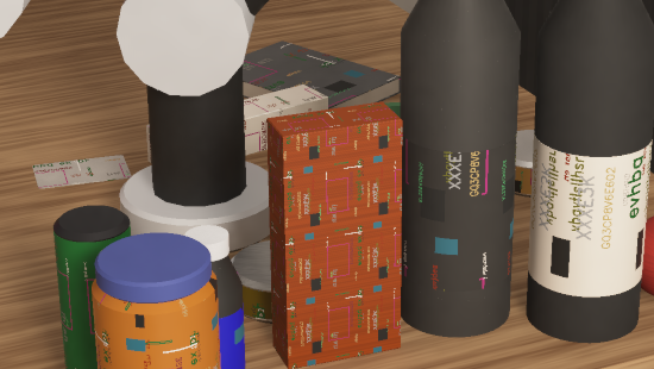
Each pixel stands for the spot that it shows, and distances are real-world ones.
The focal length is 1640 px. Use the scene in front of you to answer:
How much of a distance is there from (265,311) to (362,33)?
0.680 meters

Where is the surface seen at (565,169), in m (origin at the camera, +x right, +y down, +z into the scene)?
(0.174, -0.011, 1.194)

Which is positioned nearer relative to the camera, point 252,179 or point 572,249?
point 572,249

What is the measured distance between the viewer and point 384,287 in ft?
3.991

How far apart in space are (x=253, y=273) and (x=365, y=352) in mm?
114

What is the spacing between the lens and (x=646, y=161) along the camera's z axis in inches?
47.43

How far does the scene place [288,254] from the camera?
117.7 centimetres

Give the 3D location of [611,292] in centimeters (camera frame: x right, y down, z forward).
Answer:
(21.5, 8.1, 123.1)

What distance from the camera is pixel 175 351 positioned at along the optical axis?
1.055 m

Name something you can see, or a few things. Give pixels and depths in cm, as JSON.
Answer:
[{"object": "jar", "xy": [158, 350], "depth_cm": 105.2}, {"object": "card", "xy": [81, 172], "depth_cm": 154.4}, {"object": "bottle", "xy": [592, 150], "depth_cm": 118.0}]

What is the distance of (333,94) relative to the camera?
166.9 centimetres

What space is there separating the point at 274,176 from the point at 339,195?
0.160 ft

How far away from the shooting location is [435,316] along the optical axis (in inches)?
49.35

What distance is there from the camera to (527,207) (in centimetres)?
146.4

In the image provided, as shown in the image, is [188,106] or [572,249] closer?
[572,249]

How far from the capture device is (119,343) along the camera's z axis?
1.055m

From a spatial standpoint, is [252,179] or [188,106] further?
[252,179]

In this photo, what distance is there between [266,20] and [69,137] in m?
0.391
